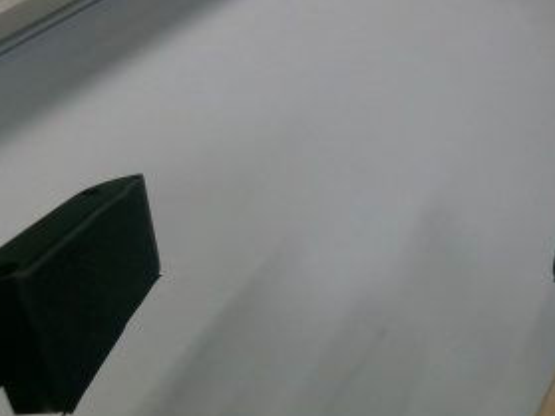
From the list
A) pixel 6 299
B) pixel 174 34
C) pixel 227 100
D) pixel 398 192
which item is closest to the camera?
pixel 6 299

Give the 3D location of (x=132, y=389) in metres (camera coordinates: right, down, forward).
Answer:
(-0.038, 0.048, 0.120)

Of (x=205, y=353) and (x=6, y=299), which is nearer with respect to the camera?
(x=6, y=299)

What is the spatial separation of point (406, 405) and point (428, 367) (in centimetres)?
1.2

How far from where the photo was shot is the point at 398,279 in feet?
0.427

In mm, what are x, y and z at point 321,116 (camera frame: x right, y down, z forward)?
(17, -36, 166)

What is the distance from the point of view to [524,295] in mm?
124

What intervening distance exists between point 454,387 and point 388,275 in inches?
1.41

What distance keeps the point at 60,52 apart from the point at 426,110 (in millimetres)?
157

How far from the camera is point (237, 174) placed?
0.155m

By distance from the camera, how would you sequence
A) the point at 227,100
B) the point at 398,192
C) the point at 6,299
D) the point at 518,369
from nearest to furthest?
the point at 6,299, the point at 518,369, the point at 398,192, the point at 227,100

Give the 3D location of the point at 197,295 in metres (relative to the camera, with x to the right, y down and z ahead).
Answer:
(-0.023, 0.026, 0.132)

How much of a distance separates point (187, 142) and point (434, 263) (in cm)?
9.8

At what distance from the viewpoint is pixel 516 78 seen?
17.0 centimetres

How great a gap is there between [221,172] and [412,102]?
8.0 cm

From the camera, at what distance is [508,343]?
11.8cm

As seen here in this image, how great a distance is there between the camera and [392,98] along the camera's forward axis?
0.169 m

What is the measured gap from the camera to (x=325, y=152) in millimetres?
157

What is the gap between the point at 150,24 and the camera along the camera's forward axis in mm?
200

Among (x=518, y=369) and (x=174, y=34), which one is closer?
(x=518, y=369)

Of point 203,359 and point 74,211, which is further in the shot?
point 203,359

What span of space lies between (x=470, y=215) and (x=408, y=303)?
1.54 inches

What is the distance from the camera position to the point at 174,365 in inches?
4.81
